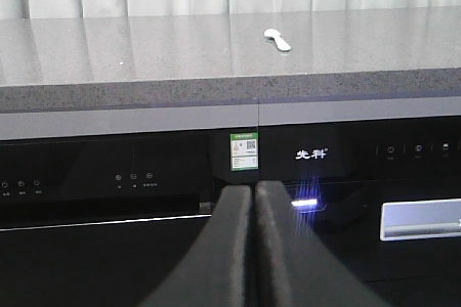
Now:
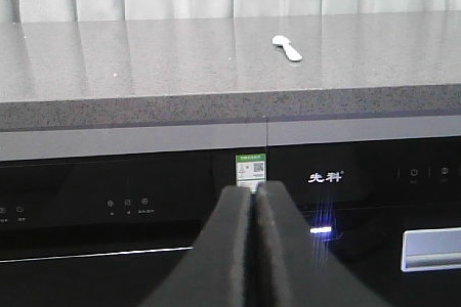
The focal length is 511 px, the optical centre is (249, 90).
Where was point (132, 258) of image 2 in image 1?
[139, 225]
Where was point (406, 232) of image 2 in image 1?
[384, 204]
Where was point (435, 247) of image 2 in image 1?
[411, 218]
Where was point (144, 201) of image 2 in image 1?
[149, 175]
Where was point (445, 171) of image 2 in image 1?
[418, 148]
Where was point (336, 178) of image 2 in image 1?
[321, 155]
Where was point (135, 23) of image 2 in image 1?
[137, 18]
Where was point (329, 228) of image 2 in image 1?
[315, 201]
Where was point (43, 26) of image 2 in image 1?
[51, 21]
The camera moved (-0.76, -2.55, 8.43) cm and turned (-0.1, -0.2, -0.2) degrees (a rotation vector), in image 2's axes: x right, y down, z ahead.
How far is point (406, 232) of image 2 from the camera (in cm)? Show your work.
Match in image 1: (384, 204)
Lens distortion: small
With the camera's turn undone = (384, 204) rotated by (0.1, 0.2, 0.2) degrees = (385, 204)
Parallax in y = 204 - 232 = -28 px
Pixels from centre = 204 - 90 = 114 px
Depth = (focal length * move down - pixels from centre * move ahead) / parallax = (511 * (-2.55) - 114 * 8.43) / (-28) = (-1303.05 - 961.02) / (-28) = -2264.07 / (-28) = 80.9 cm
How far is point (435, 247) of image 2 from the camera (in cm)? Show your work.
Match in image 1: (411, 218)
Lens distortion: small
With the camera's turn undone = (411, 218) rotated by (0.1, 0.2, 0.2) degrees = (412, 218)
Parallax in y = 218 - 247 = -29 px
Pixels from centre = 218 - 90 = 128 px
Depth = (focal length * move down - pixels from centre * move ahead) / parallax = (511 * (-2.55) - 128 * 8.43) / (-29) = (-1303.05 - 1079.04) / (-29) = -2382.09 / (-29) = 82.1 cm
